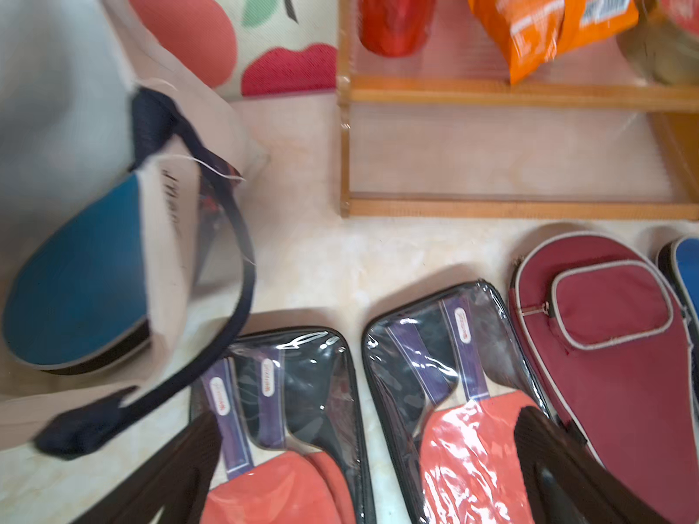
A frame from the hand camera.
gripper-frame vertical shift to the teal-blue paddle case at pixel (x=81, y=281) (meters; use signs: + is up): -0.066
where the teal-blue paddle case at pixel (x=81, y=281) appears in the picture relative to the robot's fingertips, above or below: above
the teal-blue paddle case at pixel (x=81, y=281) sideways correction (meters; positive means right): -0.284
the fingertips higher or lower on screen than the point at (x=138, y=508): higher
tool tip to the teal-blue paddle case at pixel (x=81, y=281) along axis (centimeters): 19.1
